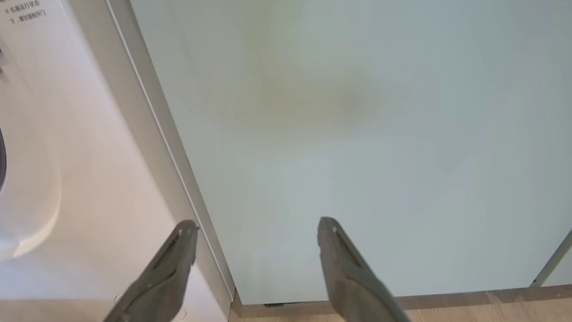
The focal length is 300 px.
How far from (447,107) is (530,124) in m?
0.079

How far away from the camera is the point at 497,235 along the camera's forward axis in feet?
1.156

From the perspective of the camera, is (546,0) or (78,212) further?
(78,212)

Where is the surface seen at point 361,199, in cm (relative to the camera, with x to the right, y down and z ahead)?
(7.6, 4.0, 30.6)

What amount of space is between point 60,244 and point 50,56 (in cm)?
24.4

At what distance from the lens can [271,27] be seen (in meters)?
0.206

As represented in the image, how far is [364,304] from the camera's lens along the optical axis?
0.070 m

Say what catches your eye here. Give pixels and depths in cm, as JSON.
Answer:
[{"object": "washing machine", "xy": [66, 161], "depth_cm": 25.3}, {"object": "pale teal cabinet", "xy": [353, 112], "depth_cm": 24.9}]

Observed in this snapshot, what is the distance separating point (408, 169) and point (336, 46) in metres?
0.137

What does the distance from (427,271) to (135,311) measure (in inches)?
16.07

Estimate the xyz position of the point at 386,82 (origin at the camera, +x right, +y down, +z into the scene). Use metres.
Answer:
(0.075, -0.059, 0.236)

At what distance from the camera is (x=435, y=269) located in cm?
38.7

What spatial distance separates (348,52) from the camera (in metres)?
0.220

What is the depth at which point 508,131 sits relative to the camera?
0.884 ft

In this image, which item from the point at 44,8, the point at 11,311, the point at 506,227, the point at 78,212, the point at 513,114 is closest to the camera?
the point at 44,8

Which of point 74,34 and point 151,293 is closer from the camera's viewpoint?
point 151,293

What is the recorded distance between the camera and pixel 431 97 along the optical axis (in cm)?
24.6

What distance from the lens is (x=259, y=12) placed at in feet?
0.657
